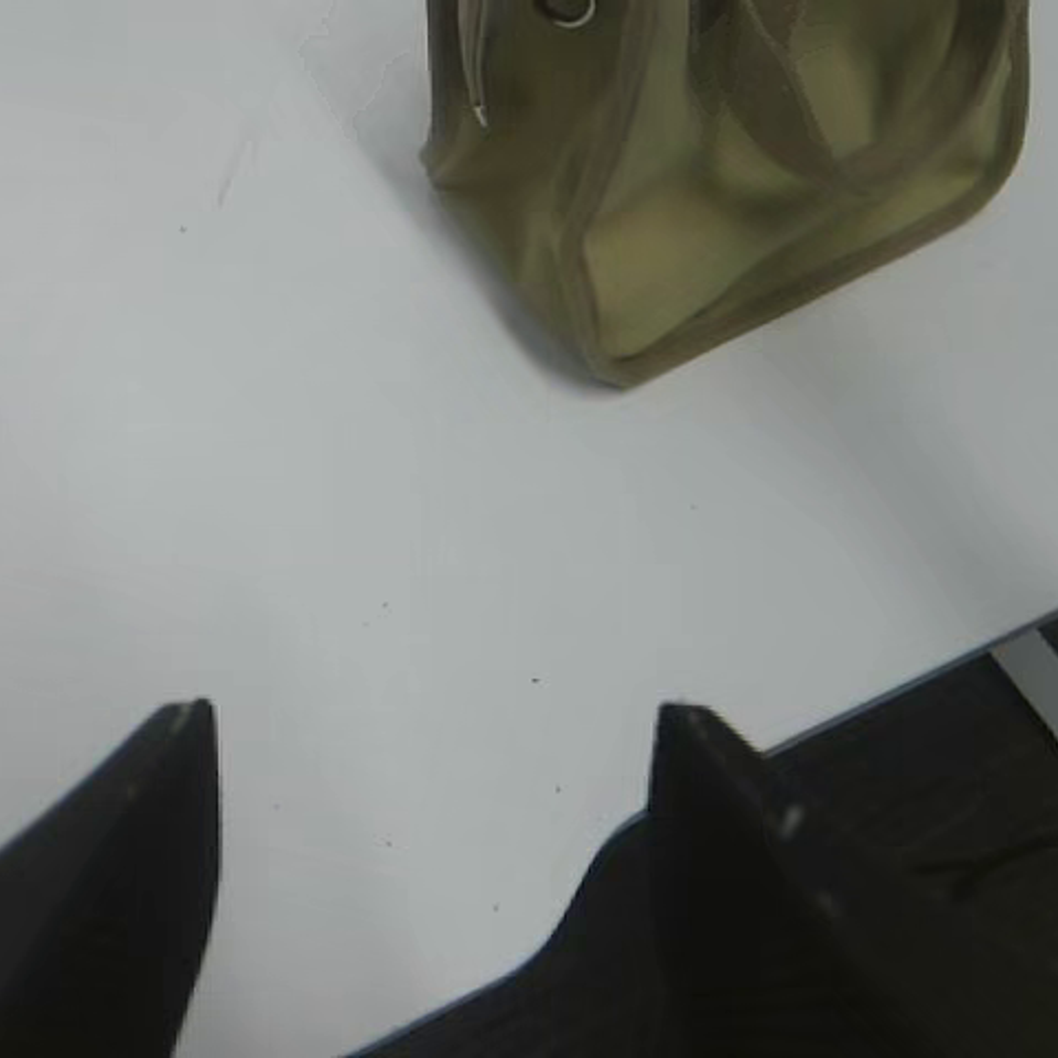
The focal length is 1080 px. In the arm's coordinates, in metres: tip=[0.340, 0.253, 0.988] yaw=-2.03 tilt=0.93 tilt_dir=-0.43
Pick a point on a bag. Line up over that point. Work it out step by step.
Bag: at (741, 177)
Spot straight below the gripper: (453, 1022)
Offset right in the picture ≈ 0.108 m
Offset up in the picture ≈ 0.269 m
Picture right, in the arm's axes = (cos(yaw), sin(yaw)) = (cos(-2.03), sin(-2.03)) = (-0.443, -0.896)
Picture up, in the arm's axes = (-sin(yaw), cos(yaw)) = (0.896, -0.443)
Move = offset right * picture right + offset up * picture up = 0.108 * (-0.443, -0.896) + 0.269 * (0.896, -0.443) = (0.193, -0.216) m
New position = tip + move = (0.340, 0.253) + (0.193, -0.216) = (0.533, 0.037) m
Distance to move = sqrt(0.193^2 + (-0.216)^2) = 0.290 m
Lined up already (within 0.02 m)? 0.290 >= 0.02, so no
